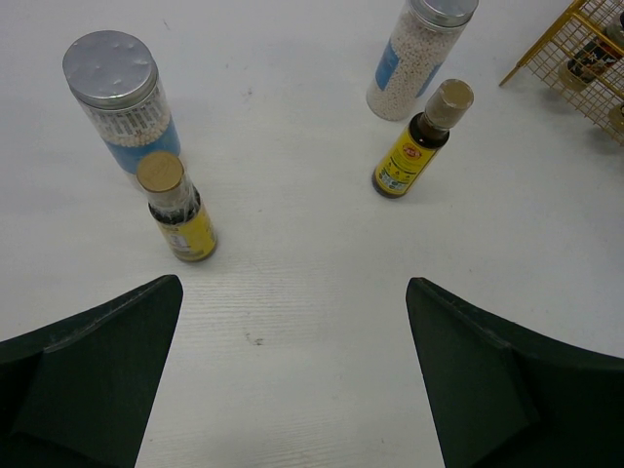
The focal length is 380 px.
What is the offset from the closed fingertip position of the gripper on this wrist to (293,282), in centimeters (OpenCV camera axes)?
(-0.8, 2.4, 22.3)

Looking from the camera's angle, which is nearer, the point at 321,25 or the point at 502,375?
the point at 502,375

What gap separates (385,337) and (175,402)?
20.0 cm

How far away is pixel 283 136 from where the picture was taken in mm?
420

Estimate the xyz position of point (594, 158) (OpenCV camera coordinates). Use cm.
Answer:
(35.8, -10.3, 47.1)

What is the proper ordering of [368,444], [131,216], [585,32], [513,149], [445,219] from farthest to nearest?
[585,32] → [513,149] → [445,219] → [131,216] → [368,444]

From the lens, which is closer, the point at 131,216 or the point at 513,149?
the point at 131,216

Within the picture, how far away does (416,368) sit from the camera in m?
0.363

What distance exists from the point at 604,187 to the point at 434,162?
0.220 meters

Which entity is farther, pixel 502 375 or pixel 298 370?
pixel 298 370

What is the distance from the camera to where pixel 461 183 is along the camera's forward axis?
43.3 cm

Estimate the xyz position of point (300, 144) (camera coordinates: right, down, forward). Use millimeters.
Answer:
(-8, -105, 420)

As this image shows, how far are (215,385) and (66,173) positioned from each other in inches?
10.01

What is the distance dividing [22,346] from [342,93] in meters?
0.432

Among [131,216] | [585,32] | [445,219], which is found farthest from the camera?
[585,32]

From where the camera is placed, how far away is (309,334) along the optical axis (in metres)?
0.359

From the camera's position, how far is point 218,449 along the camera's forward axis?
1.050 feet

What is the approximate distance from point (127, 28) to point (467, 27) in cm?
43.4

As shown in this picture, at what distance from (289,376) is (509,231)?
0.287m

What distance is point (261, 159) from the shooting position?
408 millimetres

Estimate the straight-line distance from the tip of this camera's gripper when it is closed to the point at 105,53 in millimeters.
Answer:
216

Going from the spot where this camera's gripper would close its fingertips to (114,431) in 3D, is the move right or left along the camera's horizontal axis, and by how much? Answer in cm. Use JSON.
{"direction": "left", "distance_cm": 4.5}

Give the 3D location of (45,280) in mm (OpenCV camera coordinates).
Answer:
(-238, 36, 342)

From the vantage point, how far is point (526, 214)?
1.420ft

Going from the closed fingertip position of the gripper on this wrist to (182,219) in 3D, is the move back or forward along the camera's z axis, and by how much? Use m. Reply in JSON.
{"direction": "forward", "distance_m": 0.123}

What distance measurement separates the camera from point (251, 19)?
46.4 centimetres

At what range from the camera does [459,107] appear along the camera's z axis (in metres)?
0.277
